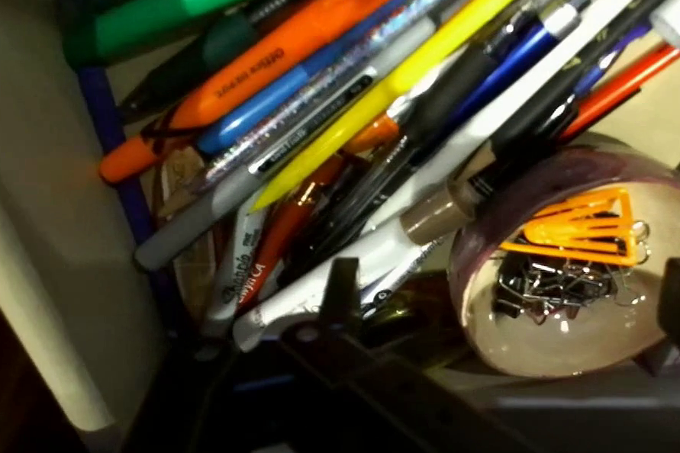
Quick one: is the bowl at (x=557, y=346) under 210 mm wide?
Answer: Yep
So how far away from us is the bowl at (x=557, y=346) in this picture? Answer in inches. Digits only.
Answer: 9.9
